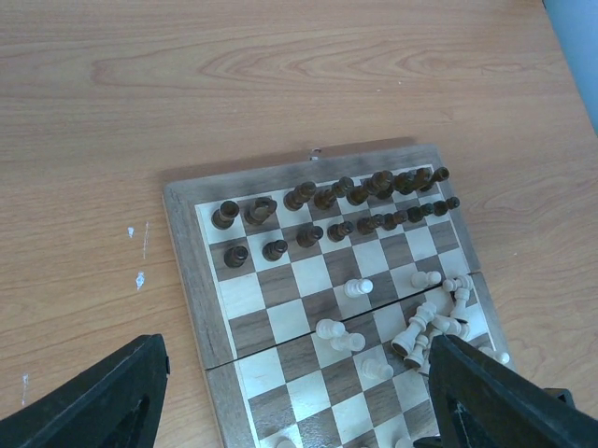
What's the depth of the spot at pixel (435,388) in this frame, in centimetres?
9.0 centimetres
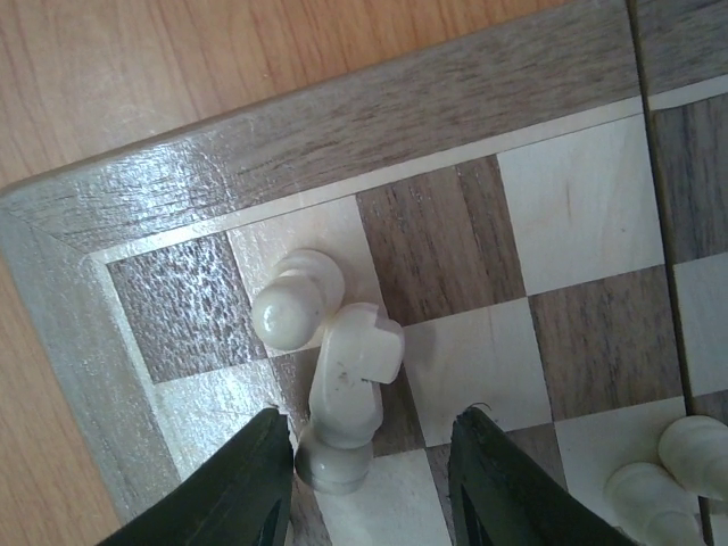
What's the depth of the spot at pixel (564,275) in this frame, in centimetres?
9.3 centimetres
